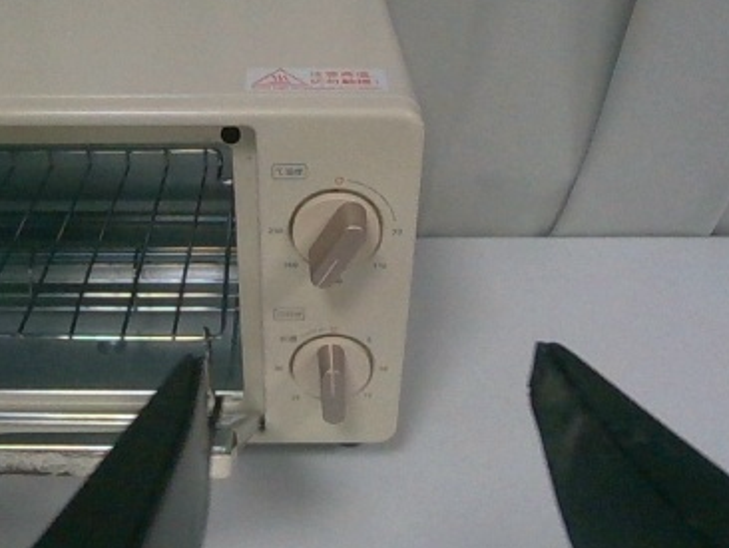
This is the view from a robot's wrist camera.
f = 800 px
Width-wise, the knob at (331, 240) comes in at 1.4 in.
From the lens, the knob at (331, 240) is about 12.1 in away.
